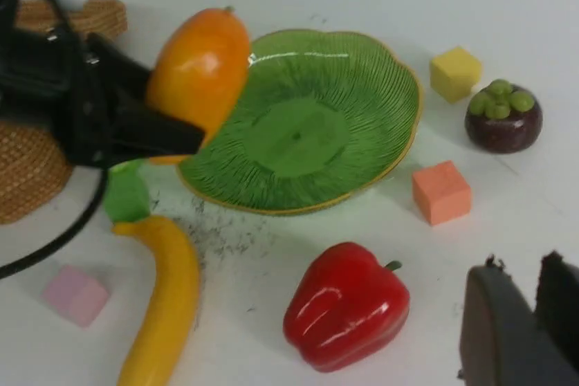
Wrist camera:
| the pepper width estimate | 0.084 meters |
